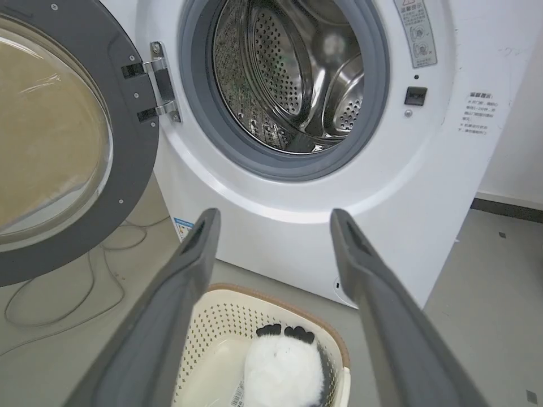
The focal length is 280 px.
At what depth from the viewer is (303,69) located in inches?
29.11

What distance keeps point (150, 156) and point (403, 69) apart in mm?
427

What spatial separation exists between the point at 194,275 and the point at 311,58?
2.481 feet

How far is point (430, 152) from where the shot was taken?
350 millimetres

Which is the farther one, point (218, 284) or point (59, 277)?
point (59, 277)

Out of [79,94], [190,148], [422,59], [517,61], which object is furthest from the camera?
[190,148]

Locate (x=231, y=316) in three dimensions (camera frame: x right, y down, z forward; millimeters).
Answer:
(-82, 229, 563)

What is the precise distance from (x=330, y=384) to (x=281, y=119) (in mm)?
656

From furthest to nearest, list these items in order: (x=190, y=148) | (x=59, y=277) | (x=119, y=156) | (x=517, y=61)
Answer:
(x=59, y=277) → (x=190, y=148) → (x=119, y=156) → (x=517, y=61)

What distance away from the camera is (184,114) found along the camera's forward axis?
1.719 feet

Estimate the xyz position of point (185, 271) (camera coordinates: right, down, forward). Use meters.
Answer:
(-0.026, 0.020, 0.083)

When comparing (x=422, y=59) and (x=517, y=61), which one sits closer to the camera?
(x=517, y=61)

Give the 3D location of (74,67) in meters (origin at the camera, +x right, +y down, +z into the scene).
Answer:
(-0.277, -0.192, 0.380)

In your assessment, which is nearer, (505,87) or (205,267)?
(205,267)

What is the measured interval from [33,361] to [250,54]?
914 mm

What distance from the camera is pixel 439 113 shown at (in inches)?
12.99

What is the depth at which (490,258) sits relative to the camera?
0.73 metres

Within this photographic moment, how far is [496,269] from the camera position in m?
0.70

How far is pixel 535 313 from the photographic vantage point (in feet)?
1.96

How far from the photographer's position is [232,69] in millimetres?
718

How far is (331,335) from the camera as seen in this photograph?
0.44 metres

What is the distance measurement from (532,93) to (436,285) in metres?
0.52

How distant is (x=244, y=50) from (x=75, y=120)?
1.645ft
